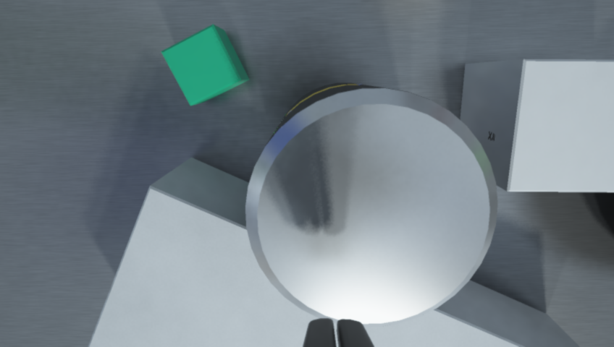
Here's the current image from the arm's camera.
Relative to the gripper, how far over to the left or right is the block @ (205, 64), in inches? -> left: 2.1
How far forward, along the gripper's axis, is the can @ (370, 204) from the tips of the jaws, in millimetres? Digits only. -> 21
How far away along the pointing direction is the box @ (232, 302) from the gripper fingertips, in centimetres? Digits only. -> 6.9
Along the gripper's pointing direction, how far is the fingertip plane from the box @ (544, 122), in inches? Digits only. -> 2.8
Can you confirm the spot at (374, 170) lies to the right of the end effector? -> yes
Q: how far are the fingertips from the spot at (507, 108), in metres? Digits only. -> 0.118
